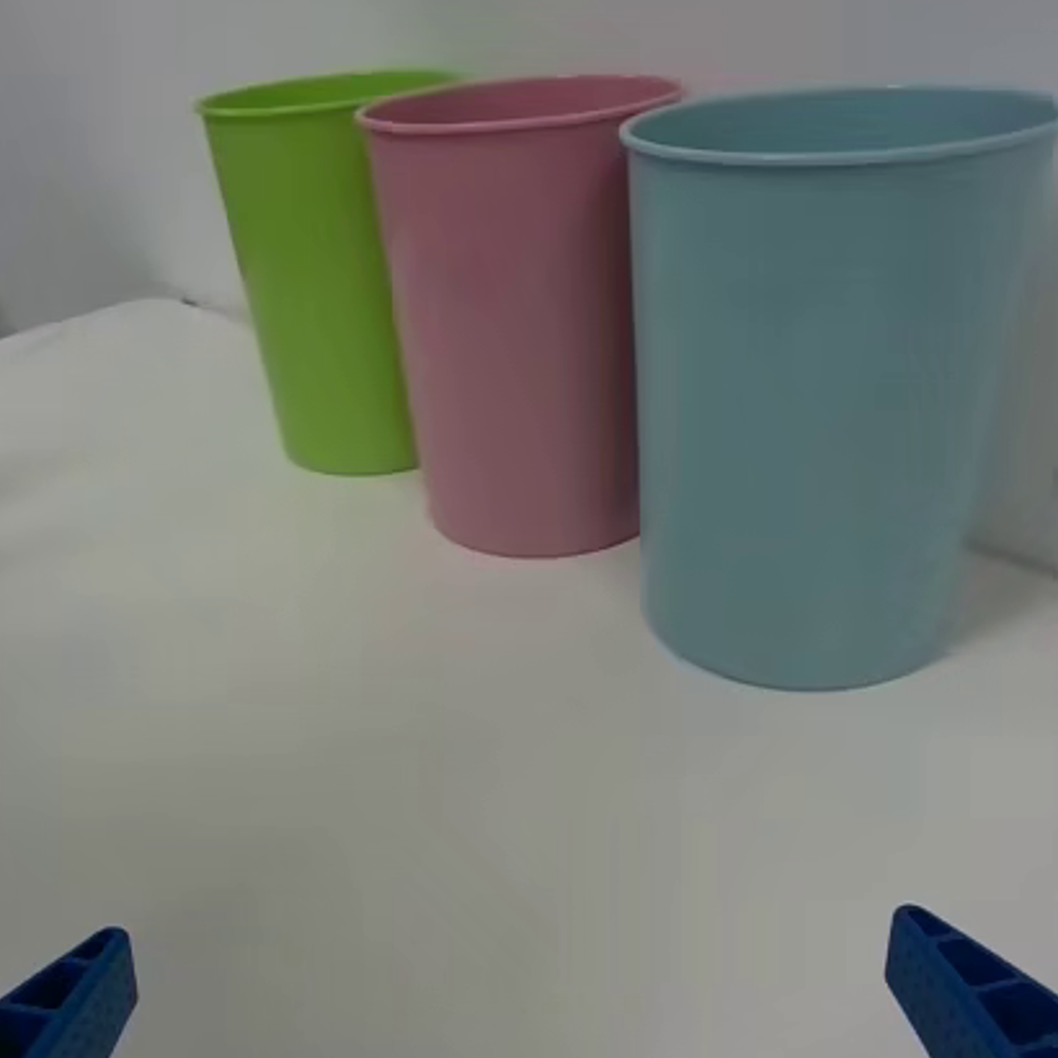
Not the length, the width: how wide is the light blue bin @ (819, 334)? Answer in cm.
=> 14.2 cm
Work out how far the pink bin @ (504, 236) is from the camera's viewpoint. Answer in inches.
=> 18.7 in
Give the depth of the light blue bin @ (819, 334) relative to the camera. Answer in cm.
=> 36.5 cm
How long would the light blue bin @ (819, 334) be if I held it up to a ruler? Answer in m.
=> 0.268 m
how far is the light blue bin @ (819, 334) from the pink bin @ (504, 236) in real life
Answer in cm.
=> 17.8 cm
